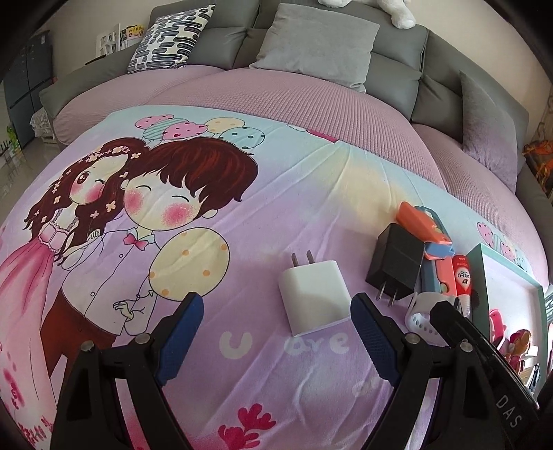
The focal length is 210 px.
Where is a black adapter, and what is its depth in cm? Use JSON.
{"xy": [395, 266], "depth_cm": 14.4}
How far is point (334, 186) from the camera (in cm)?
21.8
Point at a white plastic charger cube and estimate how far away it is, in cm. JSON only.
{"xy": [314, 297], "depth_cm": 12.8}
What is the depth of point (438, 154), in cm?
44.8
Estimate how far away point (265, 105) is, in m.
0.355
